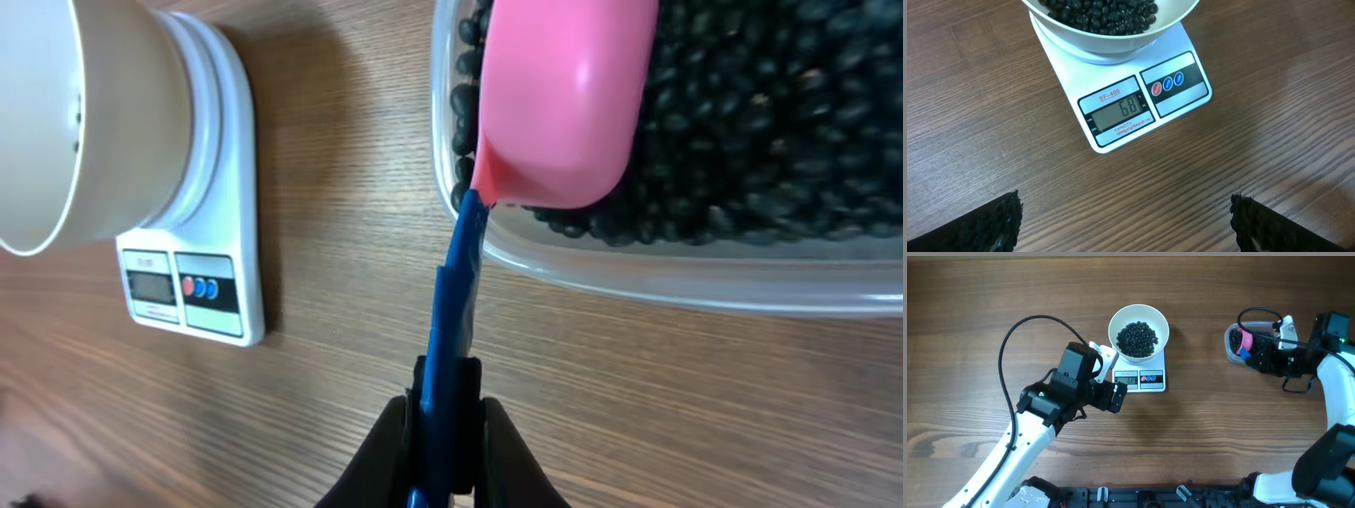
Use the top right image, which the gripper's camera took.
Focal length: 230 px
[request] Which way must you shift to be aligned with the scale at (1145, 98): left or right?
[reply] right
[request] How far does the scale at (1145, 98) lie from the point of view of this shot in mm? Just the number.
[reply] 246
